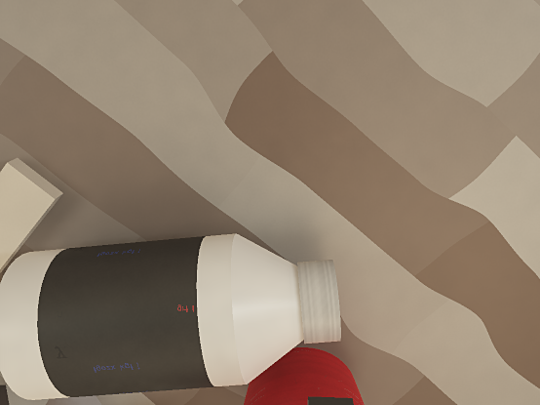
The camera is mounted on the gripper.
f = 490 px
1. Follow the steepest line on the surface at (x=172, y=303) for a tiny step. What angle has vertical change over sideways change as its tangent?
35 degrees
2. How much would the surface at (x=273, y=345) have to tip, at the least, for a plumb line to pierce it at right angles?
35 degrees
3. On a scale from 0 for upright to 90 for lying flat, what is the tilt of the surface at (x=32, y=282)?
29 degrees
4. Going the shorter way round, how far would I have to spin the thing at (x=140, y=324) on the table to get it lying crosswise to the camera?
6 degrees
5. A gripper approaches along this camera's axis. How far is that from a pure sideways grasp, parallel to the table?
71 degrees
